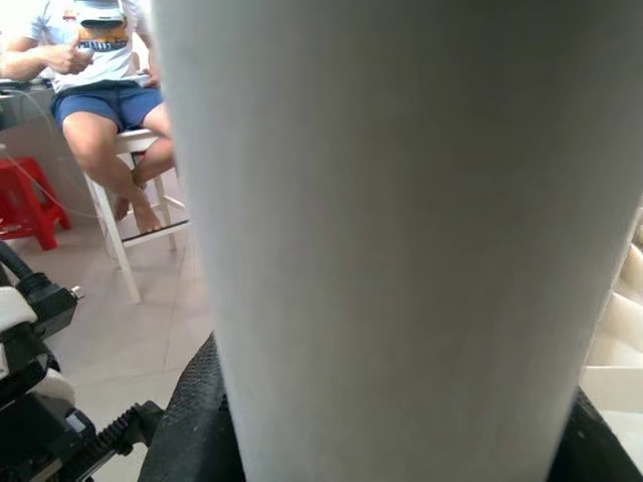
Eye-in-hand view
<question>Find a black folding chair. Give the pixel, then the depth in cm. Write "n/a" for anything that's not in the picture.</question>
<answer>n/a</answer>
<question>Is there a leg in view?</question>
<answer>Yes.</answer>
